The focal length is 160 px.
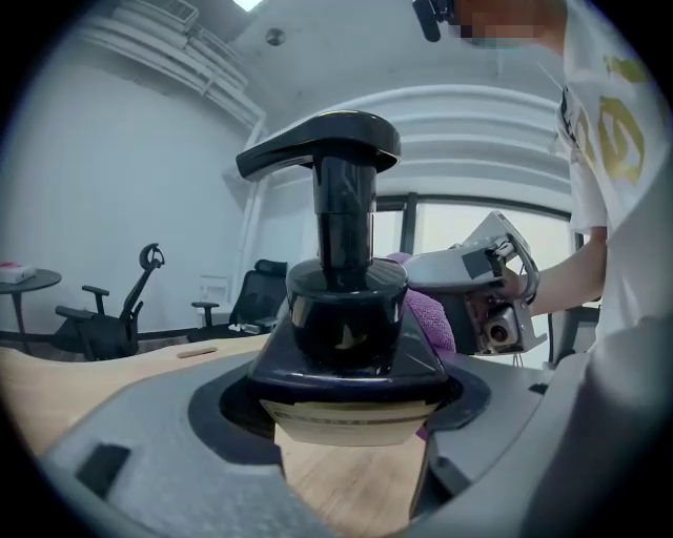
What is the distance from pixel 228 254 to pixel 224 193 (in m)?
0.755

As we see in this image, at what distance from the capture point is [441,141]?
2.686 feet

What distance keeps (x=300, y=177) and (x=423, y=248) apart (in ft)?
4.759

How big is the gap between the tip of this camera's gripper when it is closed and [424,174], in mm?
1321

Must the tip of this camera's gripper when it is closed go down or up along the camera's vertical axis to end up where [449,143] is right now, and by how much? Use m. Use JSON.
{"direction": "up", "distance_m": 0.925}

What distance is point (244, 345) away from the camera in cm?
42.3

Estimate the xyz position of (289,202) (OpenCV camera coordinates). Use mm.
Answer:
(-573, -727, 1611)

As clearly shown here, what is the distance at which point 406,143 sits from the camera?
0.937m

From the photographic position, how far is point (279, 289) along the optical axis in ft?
4.504

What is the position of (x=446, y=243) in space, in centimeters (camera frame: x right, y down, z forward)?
(87.4, -21.7, 119.6)

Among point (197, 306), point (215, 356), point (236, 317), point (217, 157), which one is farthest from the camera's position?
point (217, 157)

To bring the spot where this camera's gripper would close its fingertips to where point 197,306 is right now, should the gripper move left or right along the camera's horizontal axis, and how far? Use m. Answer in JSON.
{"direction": "left", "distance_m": 1.012}

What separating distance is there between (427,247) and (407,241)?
0.193m

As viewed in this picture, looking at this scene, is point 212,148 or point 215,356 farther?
point 212,148

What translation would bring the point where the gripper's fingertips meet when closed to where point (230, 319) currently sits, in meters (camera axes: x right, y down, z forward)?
(-0.970, 0.388, 1.066)

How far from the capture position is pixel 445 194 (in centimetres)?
117.8

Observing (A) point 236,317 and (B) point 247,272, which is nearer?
(A) point 236,317

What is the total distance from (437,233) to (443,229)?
59 mm

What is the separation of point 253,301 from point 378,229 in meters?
1.307

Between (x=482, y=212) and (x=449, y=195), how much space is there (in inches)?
12.47

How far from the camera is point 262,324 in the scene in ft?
2.762

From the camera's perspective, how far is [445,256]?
99mm

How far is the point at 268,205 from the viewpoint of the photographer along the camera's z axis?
5.830 ft

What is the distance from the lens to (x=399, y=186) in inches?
48.28

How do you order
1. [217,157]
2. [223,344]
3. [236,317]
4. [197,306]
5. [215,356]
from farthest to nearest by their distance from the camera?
[217,157]
[236,317]
[197,306]
[223,344]
[215,356]

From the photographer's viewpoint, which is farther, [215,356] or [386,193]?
[386,193]

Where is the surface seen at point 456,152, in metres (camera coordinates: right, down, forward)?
(0.824, -0.839, 0.847)
